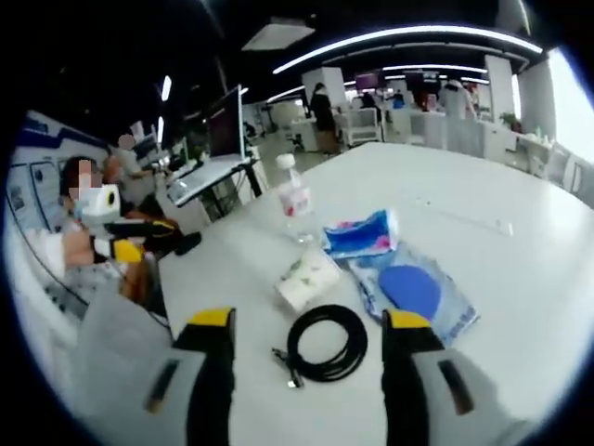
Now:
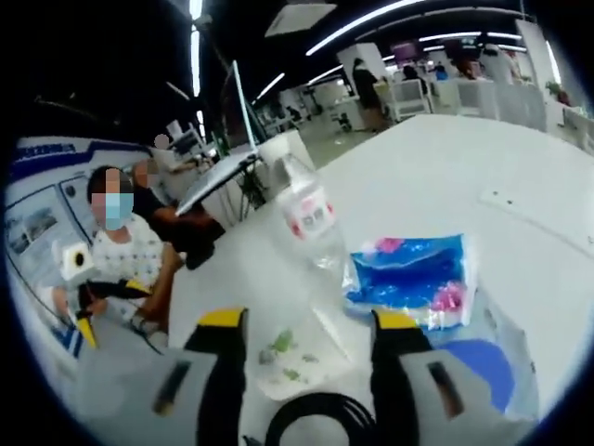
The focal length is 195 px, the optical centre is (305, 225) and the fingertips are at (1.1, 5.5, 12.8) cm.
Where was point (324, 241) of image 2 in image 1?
[306, 220]
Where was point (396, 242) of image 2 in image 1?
[349, 223]
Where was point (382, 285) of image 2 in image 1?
[344, 242]
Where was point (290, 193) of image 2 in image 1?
[291, 187]
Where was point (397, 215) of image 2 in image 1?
[349, 210]
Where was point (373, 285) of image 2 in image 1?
[339, 244]
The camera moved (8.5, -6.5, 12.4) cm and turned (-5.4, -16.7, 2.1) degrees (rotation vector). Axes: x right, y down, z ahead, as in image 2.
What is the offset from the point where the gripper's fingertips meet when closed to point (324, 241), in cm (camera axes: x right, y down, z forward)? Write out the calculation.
In image 1: (306, 220)
Lens distortion: small
Corrected for the turn = (306, 220) rotated by (5.4, 16.7, -2.1) degrees = (364, 200)
Disparity in y = 200 - 241 = -41 px
Pixels from centre = 200 - 225 = -25 px
Depth = (focal length * move down - pixels from centre * move ahead) / disparity = (195 * (-6.5) - (-25) * 12.4) / (-41) = (-1267.5 - (-310)) / (-41) = -957.5 / (-41) = 23.4 cm
Right of the camera = (x - centre x) * depth / focal length = (324 - 305) * 23.4 / 195 = 2.3 cm
Down from the camera = (y - centre y) * depth / focal length = (241 - 225) * 23.4 / 195 = 1.9 cm
Offset = (right, down, depth) - fingertips = (2.3, 1.9, 23.4) - (1.1, 5.5, 12.8) = (1.2, -3.6, 10.6) cm
Would the fingertips close on that exact spot? no
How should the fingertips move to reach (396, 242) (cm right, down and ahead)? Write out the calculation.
In image 1: (349, 223)
Lens distortion: small
Corrected for the turn = (349, 223) rotated by (5.4, 16.7, -2.1) degrees = (415, 200)
Disparity in y = 200 - 242 = -42 px
Pixels from centre = 200 - 225 = -25 px
Depth = (focal length * move down - pixels from centre * move ahead) / disparity = (195 * (-6.5) - (-25) * 12.4) / (-42) = (-1267.5 - (-310)) / (-42) = -957.5 / (-42) = 22.8 cm
Right of the camera ~ 11.5 cm
Down from the camera ~ 2.1 cm
Offset = (right, down, depth) - fingertips = (11.5, 2.1, 22.8) - (1.1, 5.5, 12.8) = (10.4, -3.4, 10.0) cm
Would the fingertips close on that exact spot? no
